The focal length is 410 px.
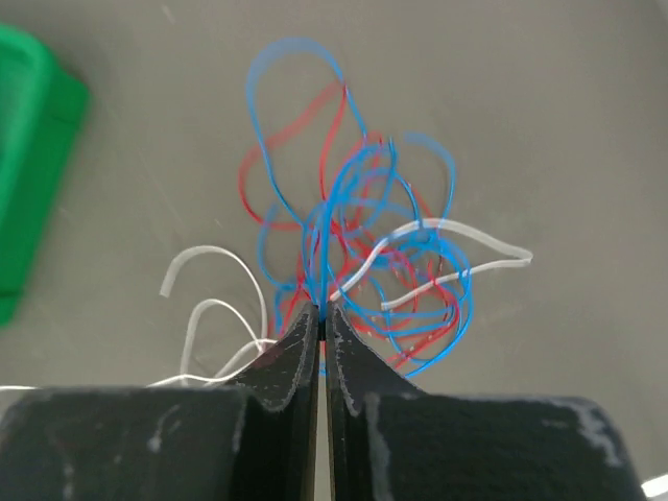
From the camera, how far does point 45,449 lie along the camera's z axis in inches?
1.20

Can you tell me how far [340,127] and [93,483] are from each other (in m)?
0.301

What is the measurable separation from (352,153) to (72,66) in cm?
25.0

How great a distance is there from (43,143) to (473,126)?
322 millimetres

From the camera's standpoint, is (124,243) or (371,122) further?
(124,243)

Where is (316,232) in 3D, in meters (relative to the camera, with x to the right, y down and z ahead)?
(-0.013, -0.017, 0.312)

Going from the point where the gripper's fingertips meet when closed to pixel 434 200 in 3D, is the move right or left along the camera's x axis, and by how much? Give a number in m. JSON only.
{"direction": "right", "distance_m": 0.077}

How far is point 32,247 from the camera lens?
13.49 inches

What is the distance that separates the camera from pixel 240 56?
31.9cm

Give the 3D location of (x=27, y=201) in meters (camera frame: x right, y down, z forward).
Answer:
(-0.239, -0.041, 0.315)

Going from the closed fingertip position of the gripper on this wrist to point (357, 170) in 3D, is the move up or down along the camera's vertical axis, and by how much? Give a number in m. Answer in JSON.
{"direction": "up", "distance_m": 0.083}

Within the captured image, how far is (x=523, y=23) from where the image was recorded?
0.288 m

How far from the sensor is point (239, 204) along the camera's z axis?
32.1cm

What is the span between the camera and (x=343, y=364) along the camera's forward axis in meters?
0.089

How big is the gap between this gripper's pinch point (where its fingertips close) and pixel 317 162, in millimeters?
186

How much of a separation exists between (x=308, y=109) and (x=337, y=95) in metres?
0.024

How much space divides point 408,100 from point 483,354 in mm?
194

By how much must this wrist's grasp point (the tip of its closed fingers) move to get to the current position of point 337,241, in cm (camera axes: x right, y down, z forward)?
(0.7, -2.9, 16.1)

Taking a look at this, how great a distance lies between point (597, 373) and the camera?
28.5 centimetres

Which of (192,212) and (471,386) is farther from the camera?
(192,212)

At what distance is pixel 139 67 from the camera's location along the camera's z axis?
331 mm

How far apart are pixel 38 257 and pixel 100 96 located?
14.8cm

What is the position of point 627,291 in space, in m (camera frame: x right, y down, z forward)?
(0.204, 0.026, 0.281)

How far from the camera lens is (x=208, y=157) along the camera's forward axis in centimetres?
32.4

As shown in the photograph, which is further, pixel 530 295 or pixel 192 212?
pixel 192 212
